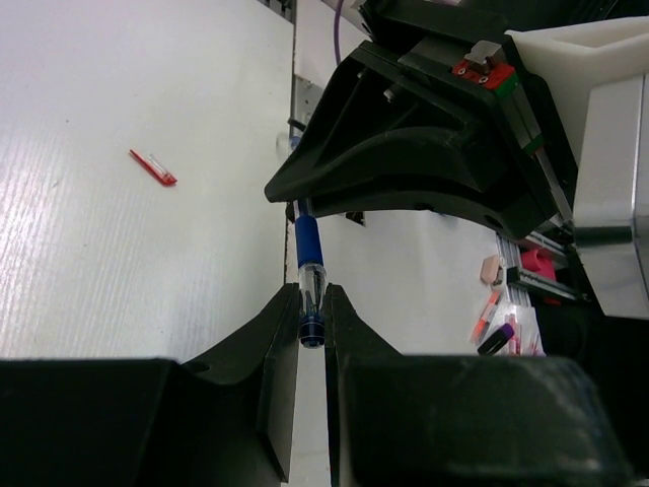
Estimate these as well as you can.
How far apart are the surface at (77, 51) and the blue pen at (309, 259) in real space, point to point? About 14.9 inches.
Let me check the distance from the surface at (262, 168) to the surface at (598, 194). Roughly 17.4 inches in a straight line.
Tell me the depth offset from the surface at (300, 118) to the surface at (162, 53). My estimate is -4.1 inches.
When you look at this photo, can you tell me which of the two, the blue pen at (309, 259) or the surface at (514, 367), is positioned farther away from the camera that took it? It would be the blue pen at (309, 259).
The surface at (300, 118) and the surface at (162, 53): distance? The distance is about 7.3 inches.
